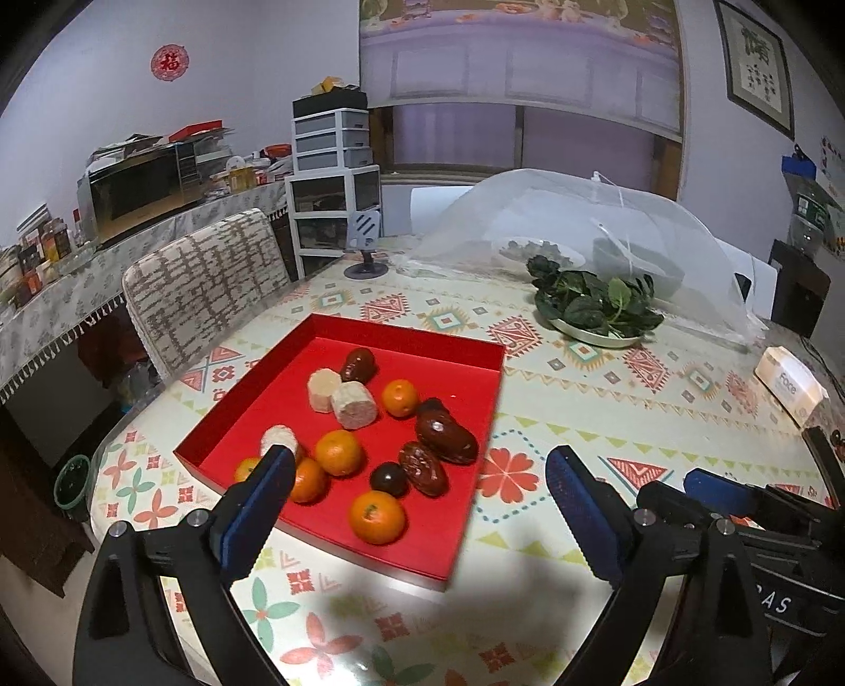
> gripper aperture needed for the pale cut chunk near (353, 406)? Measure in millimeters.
Approx. 34 mm.
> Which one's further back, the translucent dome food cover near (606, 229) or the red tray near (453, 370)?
The translucent dome food cover.
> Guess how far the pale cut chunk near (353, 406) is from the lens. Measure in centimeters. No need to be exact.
Approx. 26 cm.
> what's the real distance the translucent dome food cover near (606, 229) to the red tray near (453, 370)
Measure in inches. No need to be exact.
Approx. 17 in.
